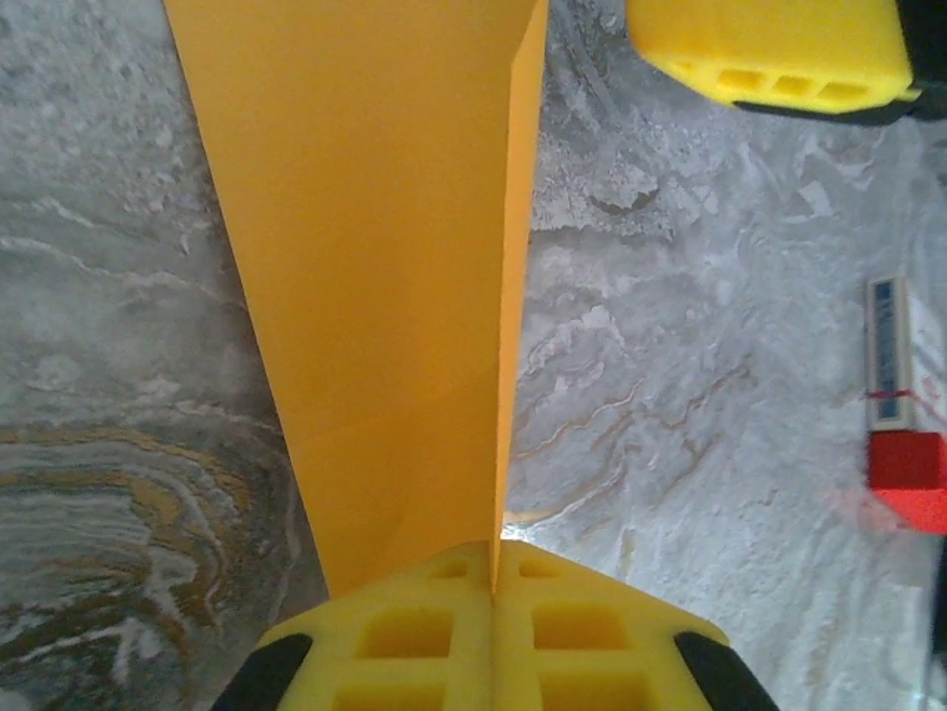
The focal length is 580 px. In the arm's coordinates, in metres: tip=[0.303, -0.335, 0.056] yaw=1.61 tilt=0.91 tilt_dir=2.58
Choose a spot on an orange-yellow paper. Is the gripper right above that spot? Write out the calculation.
Orange-yellow paper: pixel (370, 126)
Going straight down, the gripper lands at: (397, 561)
Offset right in the image ≈ -0.014 m
Offset up in the image ≈ 0.092 m
Image right, in the arm's axes = (cos(yaw), sin(yaw)) = (cos(1.61), sin(1.61)) = (-0.039, 0.999)
Image up, in the arm's axes = (-sin(yaw), cos(yaw)) = (-0.999, -0.039)
Move = offset right · image right + offset up · image up = -0.014 · (-0.039, 0.999) + 0.092 · (-0.999, -0.039) = (-0.091, -0.018) m
New position = tip + move = (0.303, -0.335) + (-0.091, -0.018) = (0.212, -0.353) m
Length of the move = √((-0.091)² + (-0.018)²) = 0.093 m
Lined up (within 0.02 m)? 0.093 ≥ 0.02, so no
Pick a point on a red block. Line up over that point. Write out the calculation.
Red block: pixel (906, 459)
Going straight down, the gripper lands at: (397, 561)
Offset right in the image ≈ 0.266 m
Offset up in the image ≈ 0.034 m
Image right, in the arm's axes = (cos(yaw), sin(yaw)) = (cos(1.61), sin(1.61)) = (-0.039, 0.999)
Image up, in the arm's axes = (-sin(yaw), cos(yaw)) = (-0.999, -0.039)
Move = offset right · image right + offset up · image up = 0.266 · (-0.039, 0.999) + 0.034 · (-0.999, -0.039) = (-0.044, 0.264) m
New position = tip + move = (0.303, -0.335) + (-0.044, 0.264) = (0.259, -0.071) m
Length of the move = √((-0.044)² + 0.264²) = 0.268 m
Lined up before moving (within 0.02 m)? 0.268 ≥ 0.02, so no
